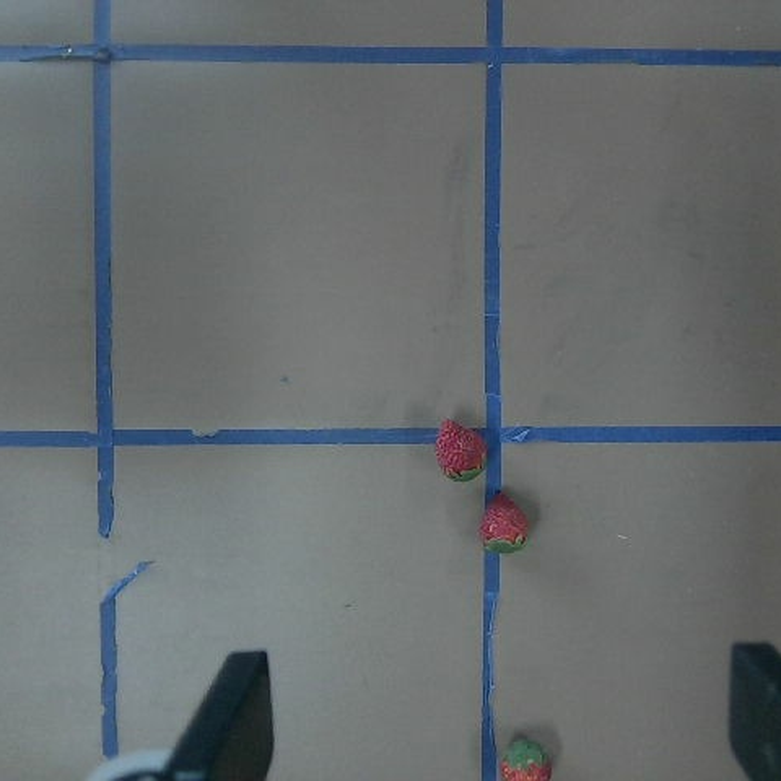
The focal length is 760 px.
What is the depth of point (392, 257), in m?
0.47
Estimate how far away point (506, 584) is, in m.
0.48
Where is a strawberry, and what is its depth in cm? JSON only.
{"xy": [459, 446], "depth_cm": 44.9}
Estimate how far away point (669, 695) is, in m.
0.49
